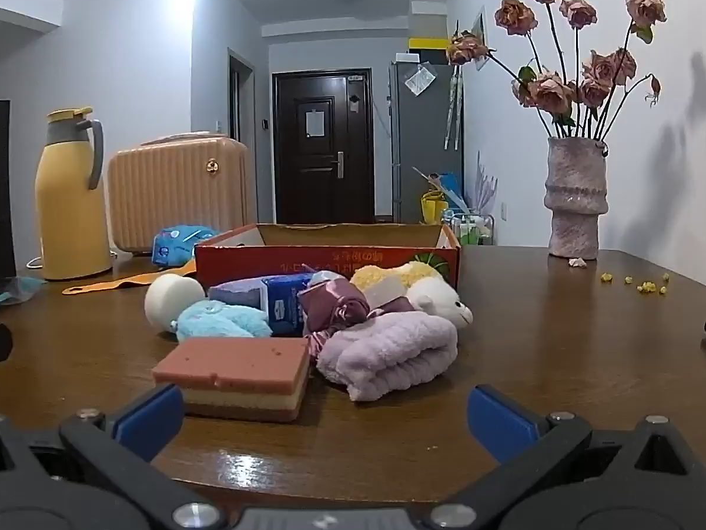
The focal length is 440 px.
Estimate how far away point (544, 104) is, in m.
0.626
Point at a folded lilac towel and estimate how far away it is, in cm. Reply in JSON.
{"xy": [394, 350], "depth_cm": 29.6}
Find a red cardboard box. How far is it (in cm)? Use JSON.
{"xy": [326, 255], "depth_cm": 51.4}
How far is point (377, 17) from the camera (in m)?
4.264
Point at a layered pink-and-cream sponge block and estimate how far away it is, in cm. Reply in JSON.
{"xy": [236, 379], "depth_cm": 27.1}
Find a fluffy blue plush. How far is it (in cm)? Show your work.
Pixel: (220, 320)
Edges: (174, 321), (265, 316)
Size in pixels = √((265 − 174)² + (321 − 316)²) = 91 px
Actual size ≈ 8.5 cm
Depth = focal length × actual size / size in pixels = 440 × 8.5 / 91 = 41.1 cm
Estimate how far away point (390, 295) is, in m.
0.369
